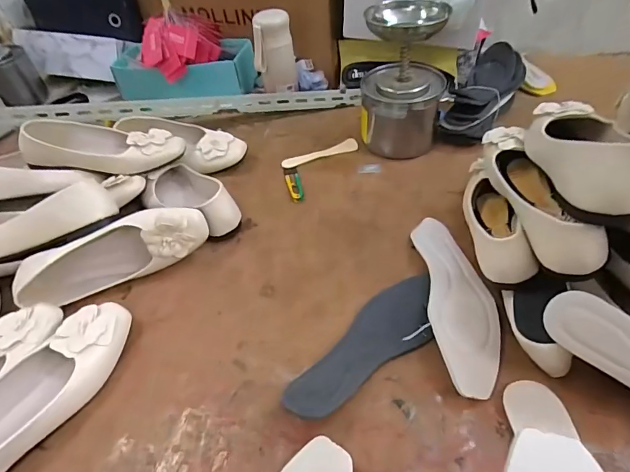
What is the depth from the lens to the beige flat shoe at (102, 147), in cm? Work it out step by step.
Opposite edges: (17, 139), (182, 155)
Actual span parallel to the image plane ≈ 27.1 cm
Span in the image = √((182 - 17)² + (155 - 139)²) = 166 px
Focal length ≈ 400 px
Distance = focal length × actual span / span in the image = 400 × 27.1 / 166 = 65.3 cm
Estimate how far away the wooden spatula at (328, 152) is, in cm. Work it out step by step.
Opposite edges: (280, 164), (357, 143)
Actual span parallel to the image plane ≈ 14.4 cm
Span in the image = √((357 - 280)² + (164 - 143)²) = 80 px
Distance = focal length × actual span / span in the image = 400 × 14.4 / 80 = 72.0 cm
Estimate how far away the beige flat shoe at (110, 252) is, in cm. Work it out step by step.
Opposite edges: (12, 291), (205, 221)
Actual span parallel to the image plane ≈ 28.2 cm
Span in the image = √((205 - 12)² + (291 - 221)²) = 205 px
Distance = focal length × actual span / span in the image = 400 × 28.2 / 205 = 55.0 cm
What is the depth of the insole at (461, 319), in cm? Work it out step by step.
Opposite edges: (439, 221), (485, 400)
Actual span parallel to the image plane ≈ 22.4 cm
Span in the image = √((485 - 439)² + (400 - 221)²) = 185 px
Distance = focal length × actual span / span in the image = 400 × 22.4 / 185 = 48.4 cm
